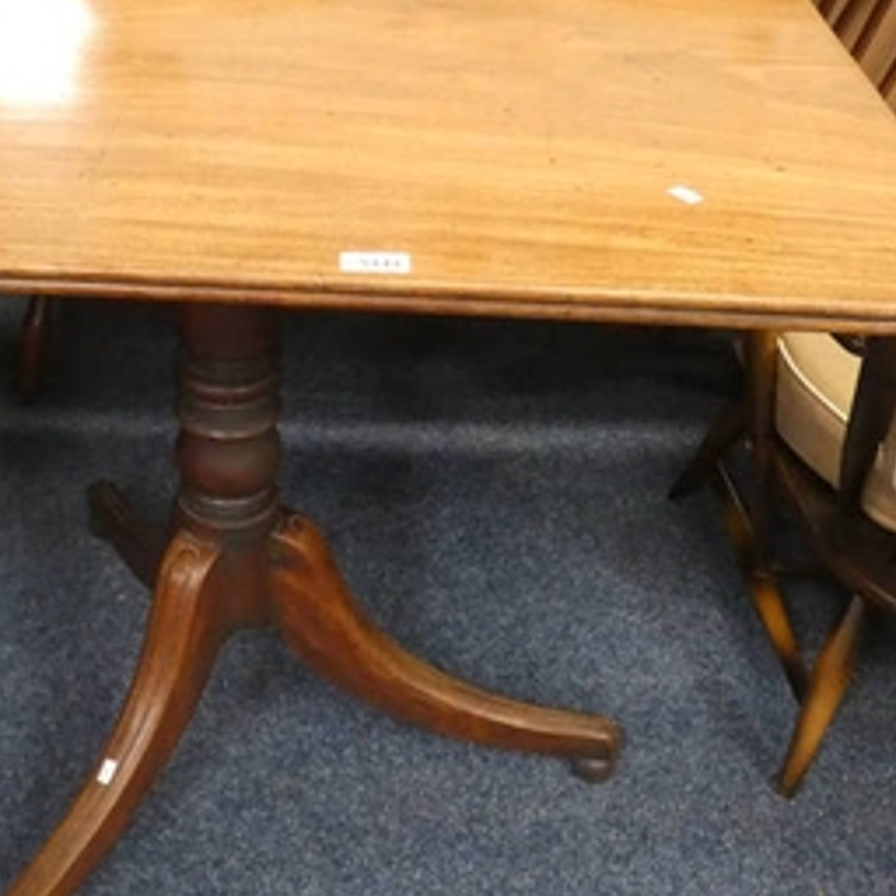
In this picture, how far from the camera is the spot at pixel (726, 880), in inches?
65.0 inches

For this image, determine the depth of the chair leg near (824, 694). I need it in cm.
168.7 centimetres

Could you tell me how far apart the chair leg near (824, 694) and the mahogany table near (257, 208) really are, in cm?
80.0 centimetres

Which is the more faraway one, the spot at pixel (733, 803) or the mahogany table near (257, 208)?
the spot at pixel (733, 803)

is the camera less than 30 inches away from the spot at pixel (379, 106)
nope

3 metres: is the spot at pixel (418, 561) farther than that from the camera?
nope

